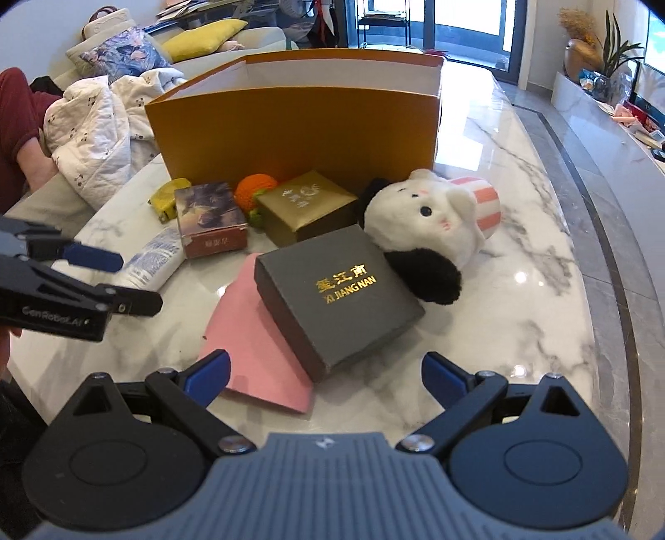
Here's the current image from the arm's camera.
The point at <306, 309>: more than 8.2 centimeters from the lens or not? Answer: yes
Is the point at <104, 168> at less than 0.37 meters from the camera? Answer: no
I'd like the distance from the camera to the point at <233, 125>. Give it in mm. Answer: ~246 millimeters
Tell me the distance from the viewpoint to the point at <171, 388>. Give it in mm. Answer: ~77 millimeters
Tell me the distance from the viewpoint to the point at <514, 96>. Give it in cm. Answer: ~175.9 centimeters
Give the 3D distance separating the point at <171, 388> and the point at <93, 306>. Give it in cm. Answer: ~8.8 centimeters
